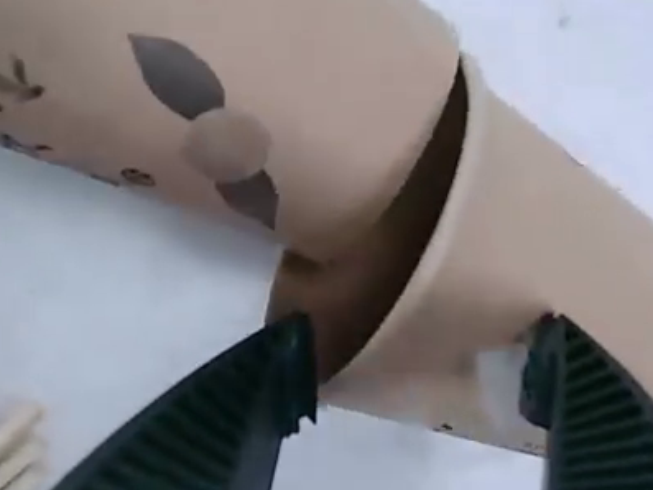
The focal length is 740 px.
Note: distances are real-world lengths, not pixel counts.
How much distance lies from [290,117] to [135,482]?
0.190 ft

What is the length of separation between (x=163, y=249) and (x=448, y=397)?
0.291 ft

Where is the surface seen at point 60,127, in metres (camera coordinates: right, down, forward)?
(-0.041, -0.018, 0.116)

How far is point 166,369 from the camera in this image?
214mm

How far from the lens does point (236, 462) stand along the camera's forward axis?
0.323 ft

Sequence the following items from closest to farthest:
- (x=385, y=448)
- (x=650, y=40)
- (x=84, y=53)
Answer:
(x=84, y=53)
(x=650, y=40)
(x=385, y=448)

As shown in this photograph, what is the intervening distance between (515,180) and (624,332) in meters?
0.04

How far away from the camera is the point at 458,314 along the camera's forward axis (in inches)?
5.07

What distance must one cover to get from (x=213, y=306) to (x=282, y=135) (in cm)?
9.3

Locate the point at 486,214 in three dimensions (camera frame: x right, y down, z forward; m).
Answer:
(0.027, -0.005, 0.124)

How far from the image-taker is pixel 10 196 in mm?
193

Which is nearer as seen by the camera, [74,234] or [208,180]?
[208,180]

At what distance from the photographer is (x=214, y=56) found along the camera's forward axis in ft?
0.36

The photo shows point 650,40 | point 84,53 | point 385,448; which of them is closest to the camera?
point 84,53

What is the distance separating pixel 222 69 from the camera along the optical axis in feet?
0.36

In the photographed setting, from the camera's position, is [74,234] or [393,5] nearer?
[393,5]

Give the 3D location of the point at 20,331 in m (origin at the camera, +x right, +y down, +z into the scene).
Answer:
(-0.086, 0.024, 0.213)

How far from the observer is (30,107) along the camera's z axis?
4.44 inches

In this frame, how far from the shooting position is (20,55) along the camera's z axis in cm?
10.6

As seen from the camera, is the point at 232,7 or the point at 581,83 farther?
the point at 581,83

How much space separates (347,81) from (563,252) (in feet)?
0.17

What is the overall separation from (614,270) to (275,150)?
7.0 cm

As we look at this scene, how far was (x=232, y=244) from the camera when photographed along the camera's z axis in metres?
0.19
